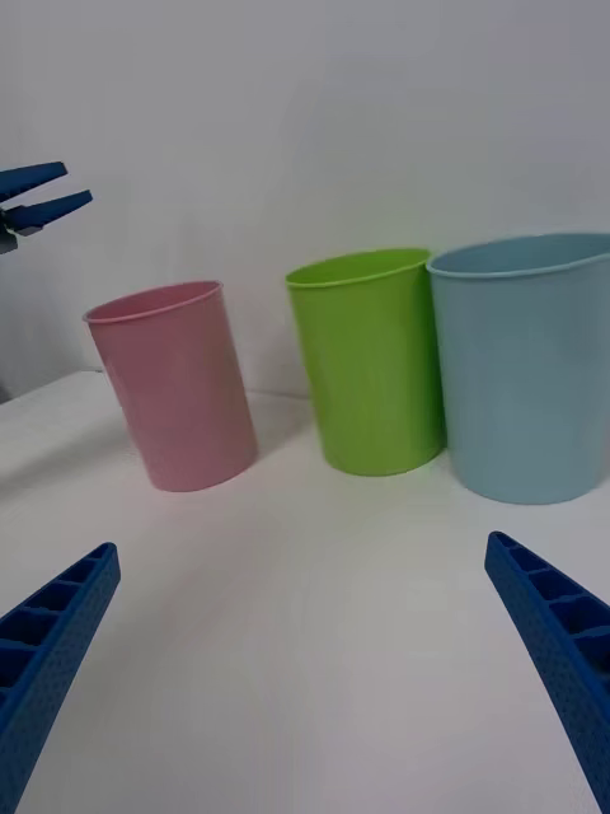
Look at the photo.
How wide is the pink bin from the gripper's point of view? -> 13.7 centimetres
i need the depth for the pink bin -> 52.8 centimetres
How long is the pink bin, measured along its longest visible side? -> 26.1 centimetres
